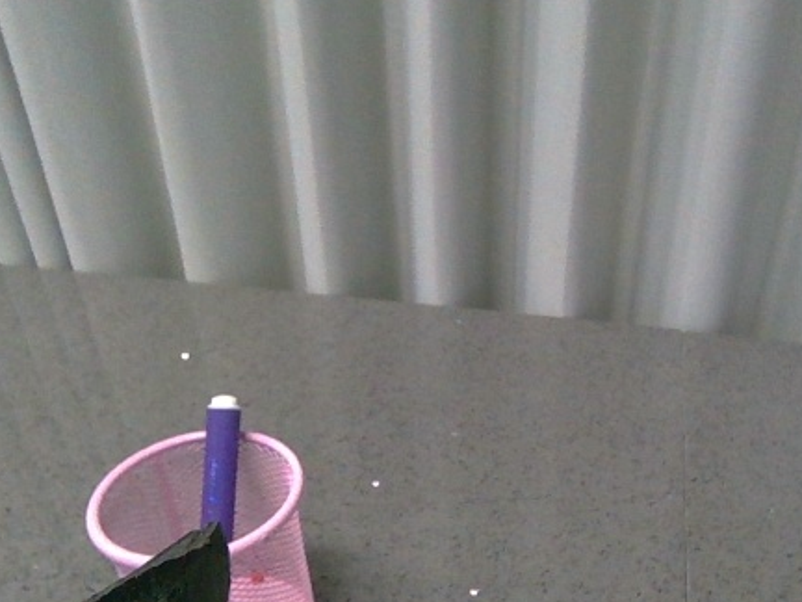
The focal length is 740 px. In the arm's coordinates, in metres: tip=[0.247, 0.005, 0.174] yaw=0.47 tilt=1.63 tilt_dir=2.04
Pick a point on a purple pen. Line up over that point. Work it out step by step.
Purple pen: pixel (221, 428)
Spot straight below the gripper: below the picture
Error right in the picture ≈ -0.122 m
Error up in the picture ≈ 0.211 m
Picture right, in the arm's axes = (cos(yaw), sin(yaw)) = (cos(0.47), sin(0.47)) = (0.892, 0.453)
Picture up, in the arm's axes = (-sin(yaw), cos(yaw)) = (-0.453, 0.892)
Move = error right · picture right + error up · picture up = -0.122 · (0.892, 0.453) + 0.211 · (-0.453, 0.892) = (-0.204, 0.133) m
Target = tip + move = (0.247, 0.005) + (-0.204, 0.133) = (0.043, 0.138) m
Distance to move = √((-0.204)² + 0.133²) = 0.244 m
Lined up already (within 0.02 m)? 0.244 ≥ 0.02, so no
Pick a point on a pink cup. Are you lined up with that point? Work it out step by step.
Pink cup: pixel (143, 506)
Spot straight below the gripper: below the picture
Error right in the picture ≈ -0.160 m
Error up in the picture ≈ 0.199 m
Picture right, in the arm's axes = (cos(yaw), sin(yaw)) = (cos(0.47), sin(0.47)) = (0.892, 0.453)
Picture up, in the arm's axes = (-sin(yaw), cos(yaw)) = (-0.453, 0.892)
Move = error right · picture right + error up · picture up = -0.160 · (0.892, 0.453) + 0.199 · (-0.453, 0.892) = (-0.233, 0.105) m
Target = tip + move = (0.247, 0.005) + (-0.233, 0.105) = (0.014, 0.110) m
Distance to move = √((-0.233)² + 0.105²) = 0.256 m
Lined up (within 0.02 m)? 0.256 ≥ 0.02, so no
